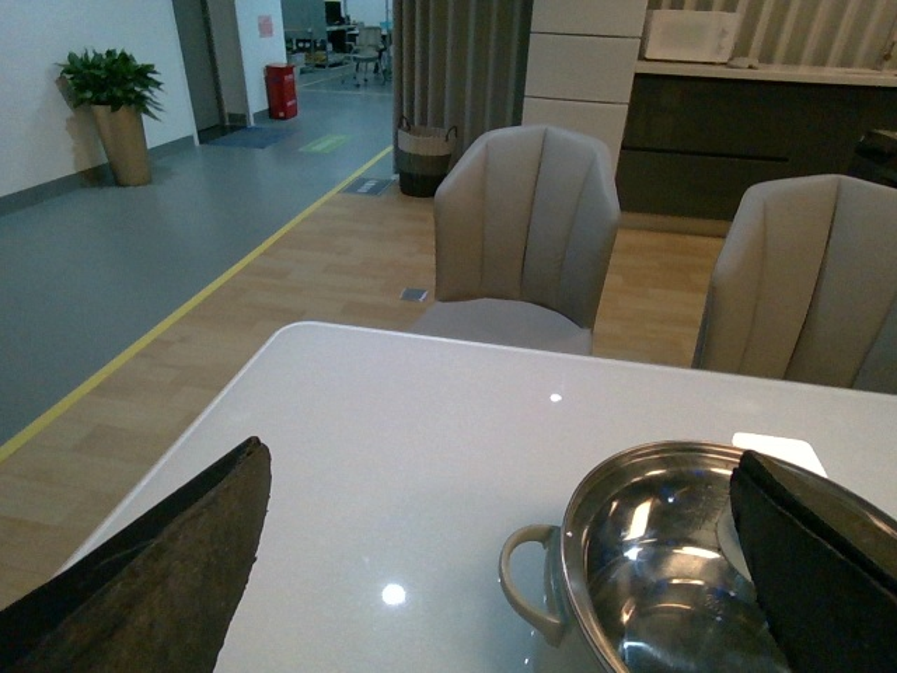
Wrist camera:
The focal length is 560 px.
Expressed in the hand's own frame, the displacement to the pot at 646,596 is 5.4 inches to the right, 11.6 inches down and 7.2 inches forward.
